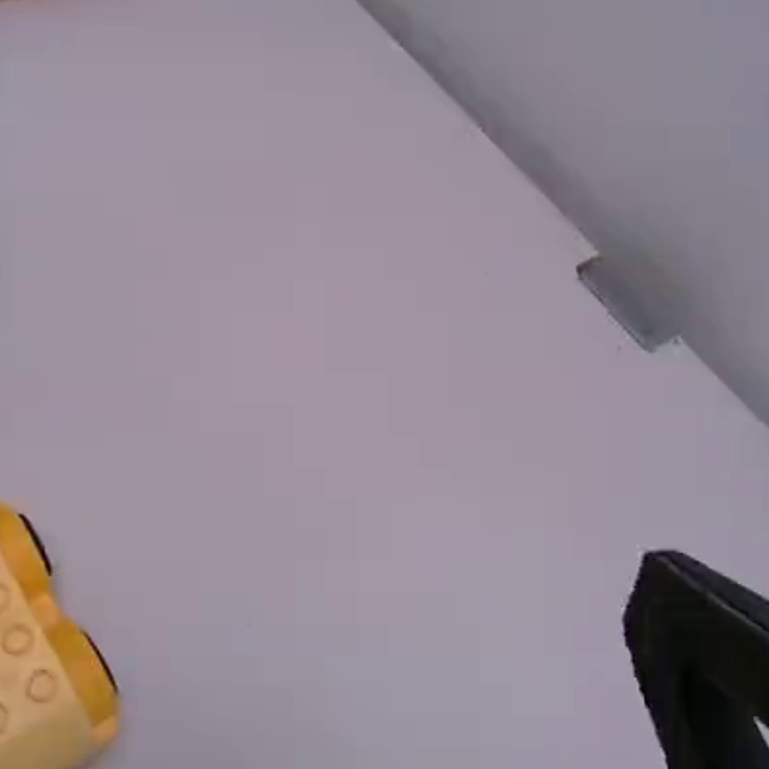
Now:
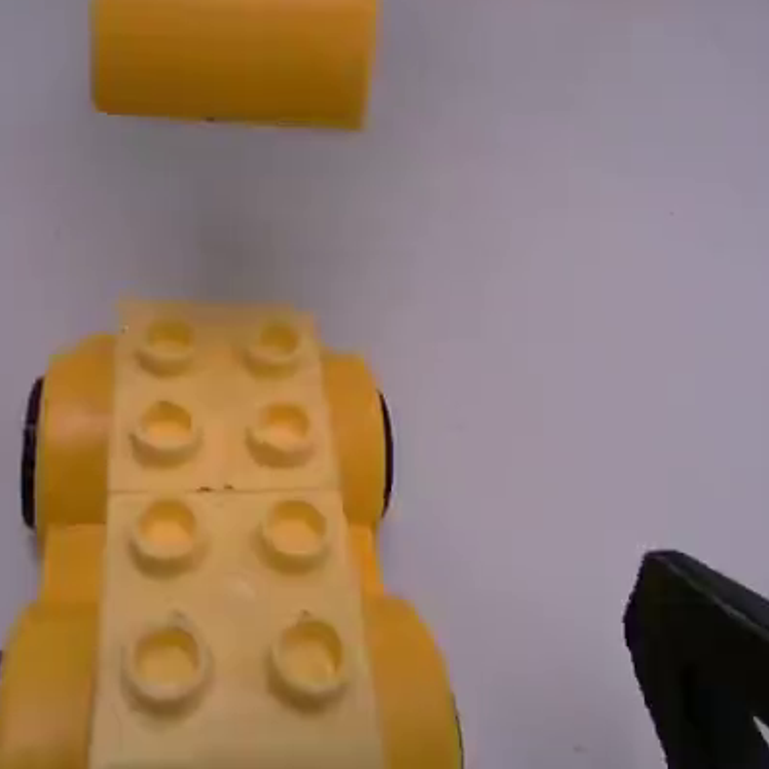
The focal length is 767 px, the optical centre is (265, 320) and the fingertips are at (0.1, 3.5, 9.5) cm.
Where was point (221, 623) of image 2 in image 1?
[3, 691]
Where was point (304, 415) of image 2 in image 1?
[0, 583]
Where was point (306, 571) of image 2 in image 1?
[27, 651]
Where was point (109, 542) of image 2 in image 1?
out of view
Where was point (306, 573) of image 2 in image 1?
[27, 651]
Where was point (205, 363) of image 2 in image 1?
out of view
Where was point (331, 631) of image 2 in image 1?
[45, 670]
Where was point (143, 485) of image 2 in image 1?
out of view
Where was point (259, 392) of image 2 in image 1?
out of view
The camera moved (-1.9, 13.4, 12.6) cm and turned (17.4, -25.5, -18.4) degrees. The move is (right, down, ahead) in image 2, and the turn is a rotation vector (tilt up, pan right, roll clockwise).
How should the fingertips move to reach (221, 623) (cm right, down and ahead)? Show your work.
In image 1: (3, 691)
Lens distortion: small
Corrected for the turn = (3, 691) rotated by (-17.4, 25.5, 18.4) degrees = (181, 917)
Shift in y = 917 - 623 = 294 px
Pixels from centre = 917 - 320 = 597 px
Depth = (focal length * move down - pixels from centre * move ahead) / shift = (767 * 13.4 - 597 * 12.6) / 294 = (10277.8 - 7522.2) / 294 = 2755.6 / 294 = 9.4 cm
Right of the camera = (x - centre x) * depth / focal length = (221 - 265) * 9.4 / 767 = -0.5 cm
Down from the camera = (y - centre y) * depth / focal length = (623 - 320) * 9.4 / 767 = 3.7 cm
From the fingertips = (right, down, depth) - fingertips = (-0.5, 3.7, 9.4) - (0.1, 3.5, 9.5) = (-0.6, 0.2, -0.1) cm
Between the fingers? yes
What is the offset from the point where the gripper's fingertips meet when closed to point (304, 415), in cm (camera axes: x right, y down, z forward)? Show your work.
In image 1: (0, 583)
Lens distortion: small
Corrected for the turn = (0, 583) rotated by (-17.4, 25.5, 18.4) degrees = (223, 792)
Shift in y = 792 - 415 = 377 px
Pixels from centre = 792 - 320 = 472 px
Depth = (focal length * move down - pixels from centre * move ahead) / shift = (767 * 13.4 - 472 * 12.6) / 377 = (10277.8 - 5947.2) / 377 = 4330.6 / 377 = 11.5 cm
Right of the camera = (x - centre x) * depth / focal length = (304 - 265) * 11.5 / 767 = 0.6 cm
Down from the camera = (y - centre y) * depth / focal length = (415 - 320) * 11.5 / 767 = 1.4 cm
From the fingertips = (right, down, depth) - fingertips = (0.6, 1.4, 11.5) - (0.1, 3.5, 9.5) = (0.5, -2.1, 2.0) cm
Between the fingers? no
